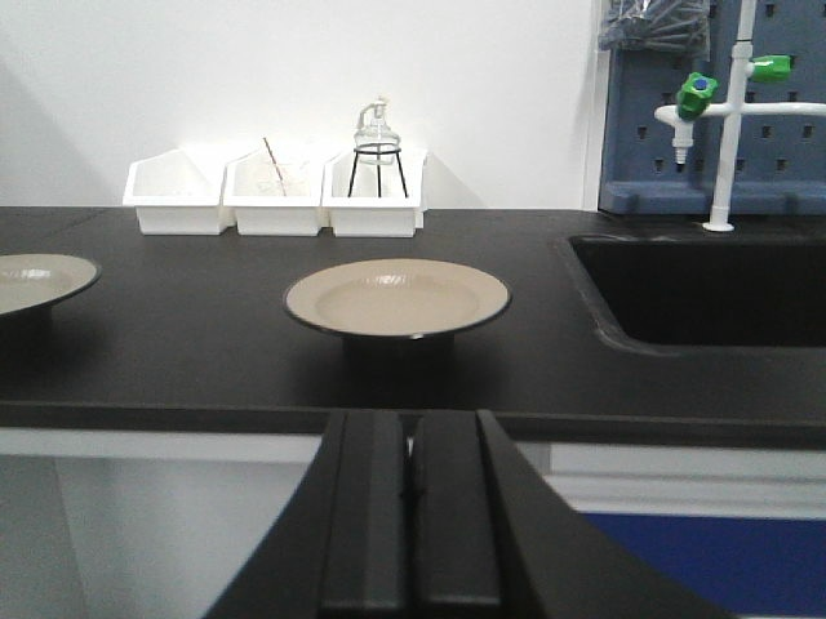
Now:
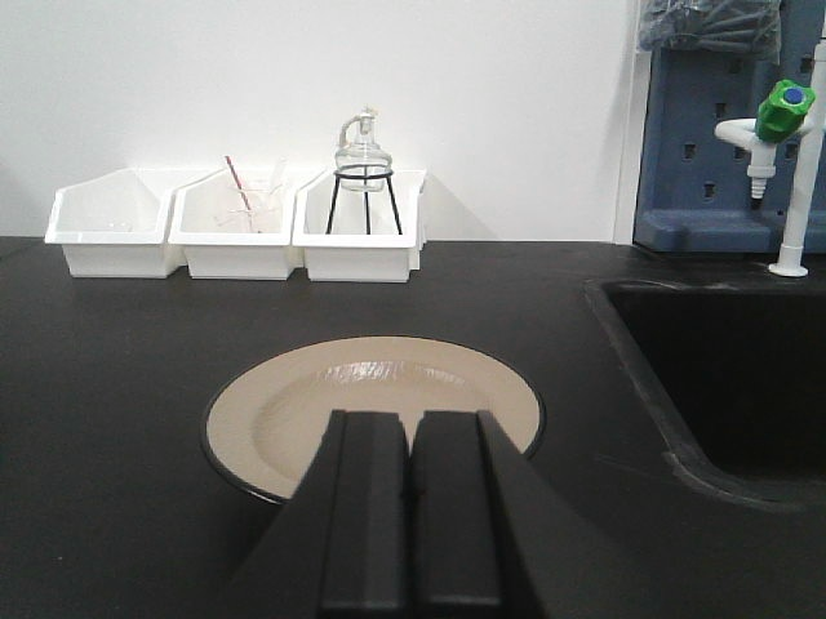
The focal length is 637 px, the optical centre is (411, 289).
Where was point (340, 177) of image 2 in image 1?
[358, 153]
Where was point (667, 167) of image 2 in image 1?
[625, 145]
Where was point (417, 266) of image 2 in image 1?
[421, 225]
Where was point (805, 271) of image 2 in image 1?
[732, 227]
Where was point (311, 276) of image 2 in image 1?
[336, 233]
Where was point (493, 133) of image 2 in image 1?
[483, 118]
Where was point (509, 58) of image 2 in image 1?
[495, 57]
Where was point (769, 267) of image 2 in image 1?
[703, 225]
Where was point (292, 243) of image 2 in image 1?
[321, 204]
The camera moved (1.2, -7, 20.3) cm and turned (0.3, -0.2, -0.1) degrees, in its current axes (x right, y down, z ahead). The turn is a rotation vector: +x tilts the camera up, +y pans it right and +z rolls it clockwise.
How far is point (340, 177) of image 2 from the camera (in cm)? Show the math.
Same point in image 1: (358, 153)
Lens distortion: small
Without the rotation = (358, 153) rotated by (-0.3, 0.2, 0.1) degrees = (361, 156)
Parallax in x = 361 − 340 = 21 px
Pixels from centre = 361 − 411 = -50 px
Depth = (focal length × move right − pixels from centre × move ahead) ÷ parallax = (637 × 1.2 − (-50) × 20.3) ÷ 21 = (764.4 − (-1015)) ÷ 21 = 1779.4 ÷ 21 = 84.7 cm
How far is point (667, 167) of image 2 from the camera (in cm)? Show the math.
Same point in image 1: (625, 145)
Lens distortion: small
Without the rotation = (625, 145) rotated by (-0.3, 0.2, 0.1) degrees = (627, 149)
Parallax in x = 627 − 667 = -40 px
Pixels from centre = 627 − 411 = 216 px
Depth = (focal length × move right − pixels from centre × move ahead) ÷ parallax = (637 × 1.2 − 216 × 20.3) ÷ (-40) = (764.4 − 4384.8) ÷ (-40) = -3620.4 ÷ (-40) = 90.5 cm
